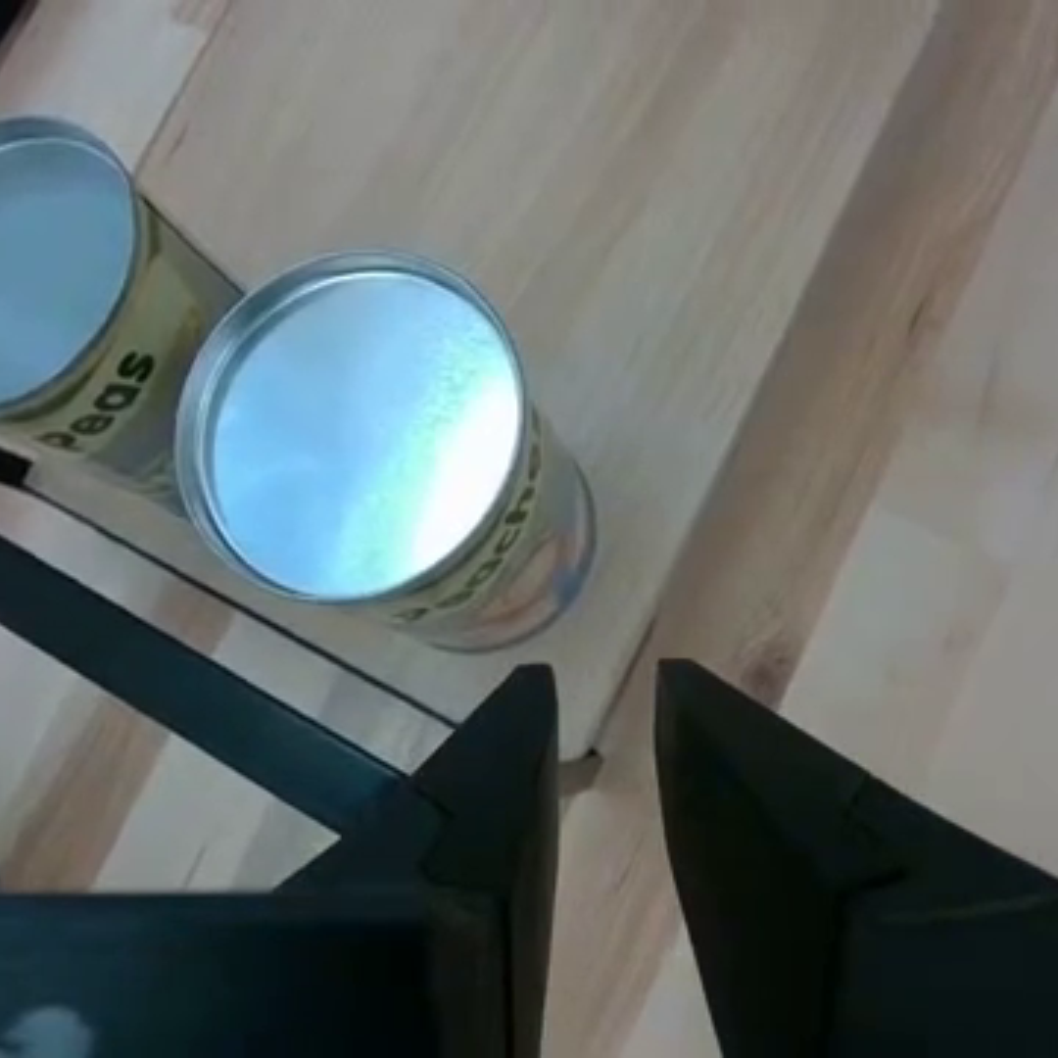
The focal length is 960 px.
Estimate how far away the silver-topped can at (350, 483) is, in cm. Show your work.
Physical span ≈ 6.4 cm
Edge pixels: (218, 551), (525, 394)
Span in the image = √((525 - 218)² + (551 - 394)²) = 345 px
Depth = focal length · physical span / span in the image = 960 · 6.4 / 345 = 17.8 cm
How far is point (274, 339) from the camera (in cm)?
18.4
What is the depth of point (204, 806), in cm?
31.5
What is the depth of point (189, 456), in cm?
18.2
